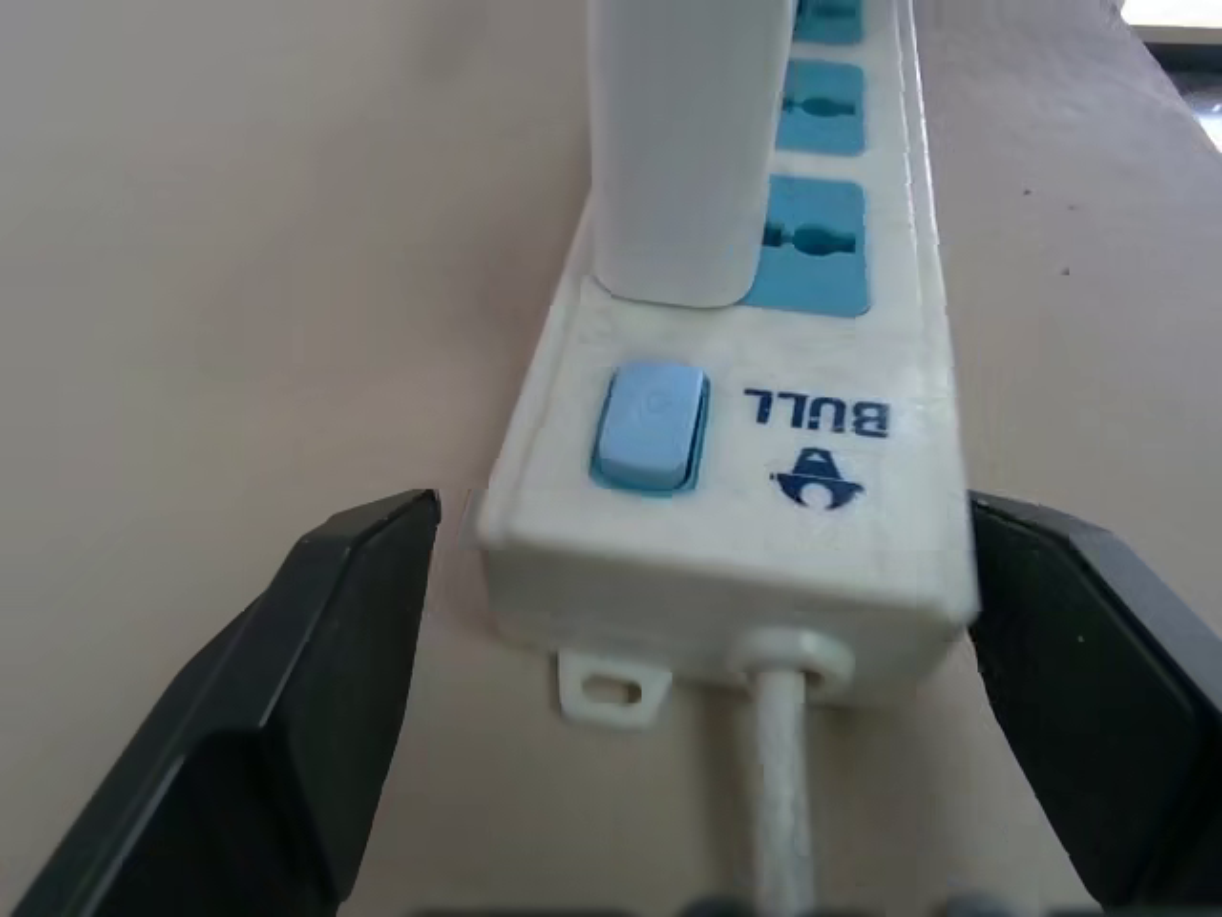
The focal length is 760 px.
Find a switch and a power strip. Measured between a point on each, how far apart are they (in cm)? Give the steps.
Switch: at (646, 449), depth ≈ 8.8 cm
Power strip: at (804, 539), depth ≈ 8.4 cm
Gap across the image ≈ 2.0 cm
Depth gap = 8.8 − 8.4 = 0.4 cm
Total distance = √(gap across the image² + depth gap²) = √(2.0² + 0.4²) = 2.0 cm
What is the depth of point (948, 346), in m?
0.104
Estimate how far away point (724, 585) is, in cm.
8.4
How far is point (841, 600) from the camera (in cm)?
8.2
